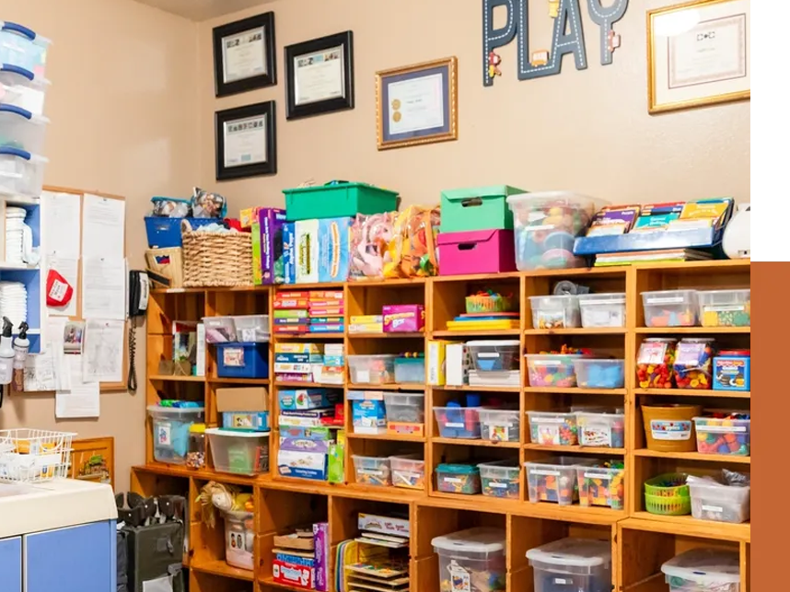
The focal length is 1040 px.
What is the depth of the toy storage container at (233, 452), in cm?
444.5
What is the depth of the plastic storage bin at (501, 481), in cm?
375.8
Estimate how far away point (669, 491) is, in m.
3.37
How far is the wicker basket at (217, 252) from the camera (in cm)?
449.6
